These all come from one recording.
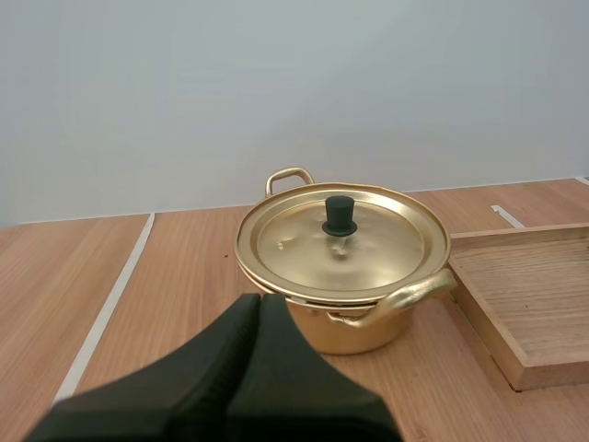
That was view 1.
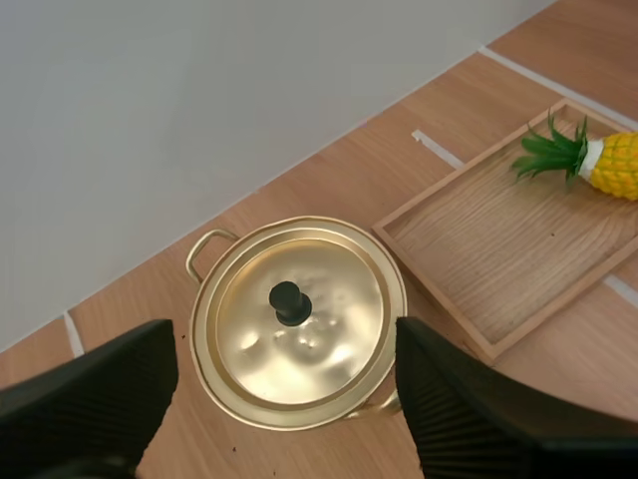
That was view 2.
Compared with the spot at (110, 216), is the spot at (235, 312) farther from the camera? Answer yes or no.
no
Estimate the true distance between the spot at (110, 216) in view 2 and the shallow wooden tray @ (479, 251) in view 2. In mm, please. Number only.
361
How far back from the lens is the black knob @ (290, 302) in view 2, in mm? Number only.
272
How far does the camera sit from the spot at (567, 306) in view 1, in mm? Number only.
294
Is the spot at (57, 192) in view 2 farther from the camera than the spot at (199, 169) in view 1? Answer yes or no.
no
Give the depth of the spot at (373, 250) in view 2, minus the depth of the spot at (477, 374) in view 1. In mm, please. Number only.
57
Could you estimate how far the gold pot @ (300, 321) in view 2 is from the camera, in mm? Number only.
284
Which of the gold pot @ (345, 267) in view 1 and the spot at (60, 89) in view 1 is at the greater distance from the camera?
spot at (60, 89) in view 1
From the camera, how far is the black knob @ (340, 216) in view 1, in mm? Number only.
274
